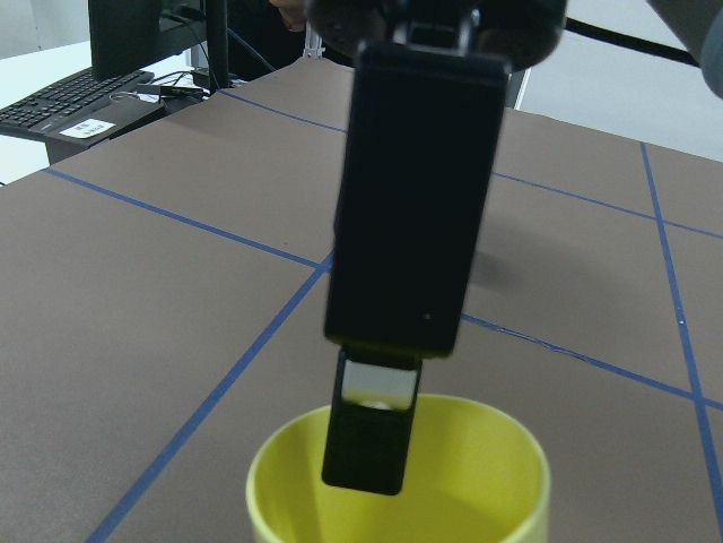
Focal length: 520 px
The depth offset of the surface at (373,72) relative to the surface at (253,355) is -373 millimeters.
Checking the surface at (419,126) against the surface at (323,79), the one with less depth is the surface at (419,126).
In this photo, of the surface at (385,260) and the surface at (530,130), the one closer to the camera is the surface at (385,260).
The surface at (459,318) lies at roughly 115 millimeters from the camera.
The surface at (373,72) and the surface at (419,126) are 13 millimeters apart.
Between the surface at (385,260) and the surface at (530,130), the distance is 1072 millimeters.
